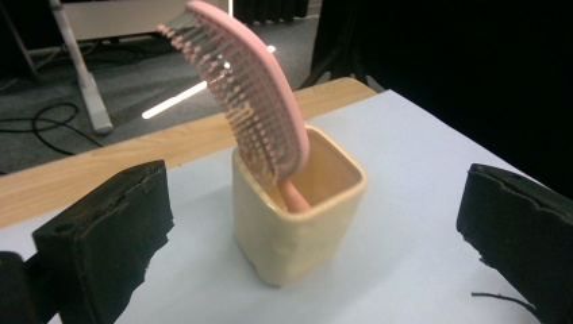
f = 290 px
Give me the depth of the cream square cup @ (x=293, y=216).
7.2 in.
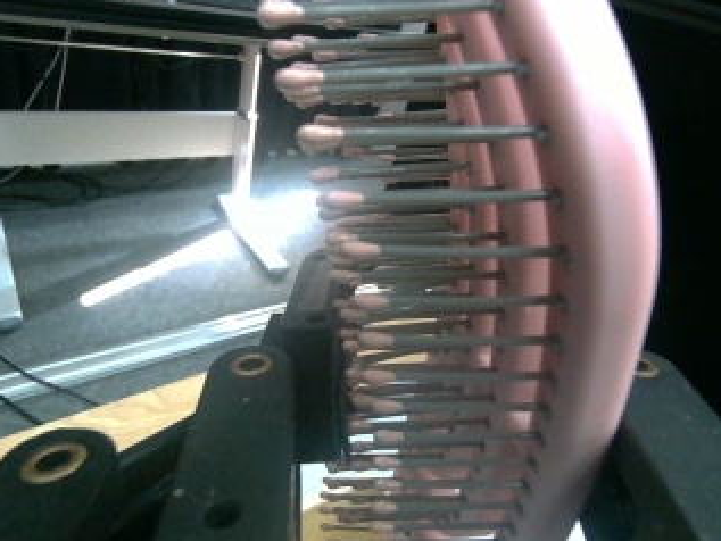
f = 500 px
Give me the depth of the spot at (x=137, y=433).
15.3 in.
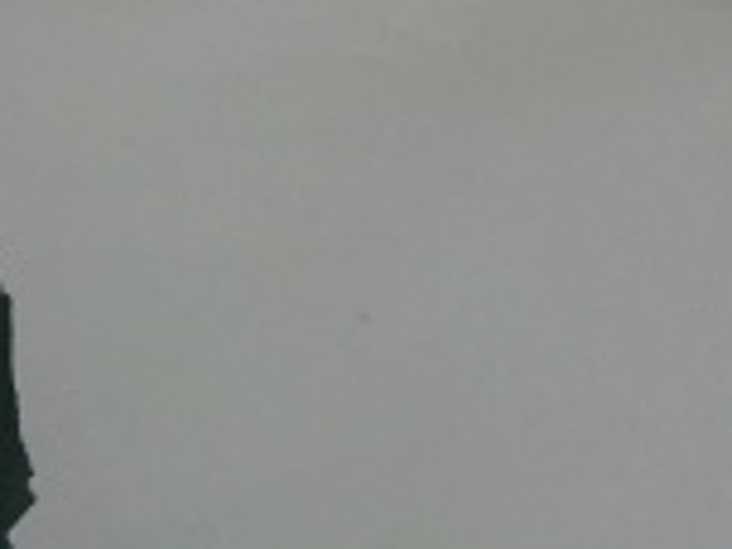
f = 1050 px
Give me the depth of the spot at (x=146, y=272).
10.2 in.
